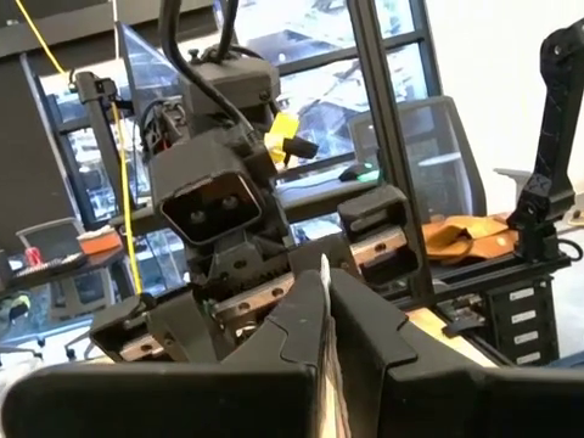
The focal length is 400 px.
[request] How far away does pixel (159, 69) sit from the point where this was shot in m?
[reply] 1.43
[request] which of pixel (286, 24) and pixel (220, 195) does the camera see from farther away
[reply] pixel (286, 24)
[request] How far does pixel (46, 158) sit from pixel (286, 24) in m?
[reply] 2.35
[request] Not the pixel distance, the real one: how far is pixel (90, 43) from pixel (351, 279) in m?
[reply] 3.89
[request] closest to cam between pixel (234, 177) and pixel (351, 279)?
[reply] pixel (351, 279)
[request] Please tell me the depth of pixel (46, 158) as seen from the camera. Answer in m.
[reply] 3.23
[request] Is the separation between pixel (90, 43) and the camera under 8 metres?
[reply] yes
